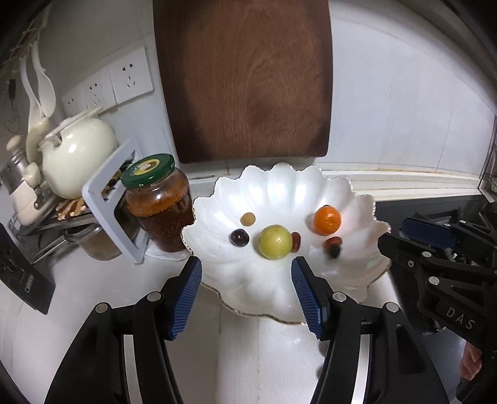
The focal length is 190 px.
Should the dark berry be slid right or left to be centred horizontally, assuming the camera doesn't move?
Left
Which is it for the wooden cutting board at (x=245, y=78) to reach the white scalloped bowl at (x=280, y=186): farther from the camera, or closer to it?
Farther
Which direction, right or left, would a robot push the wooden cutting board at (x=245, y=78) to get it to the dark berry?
Right
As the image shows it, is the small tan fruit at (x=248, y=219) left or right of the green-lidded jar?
Right
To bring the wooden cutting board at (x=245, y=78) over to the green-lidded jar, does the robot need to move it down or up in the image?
Down
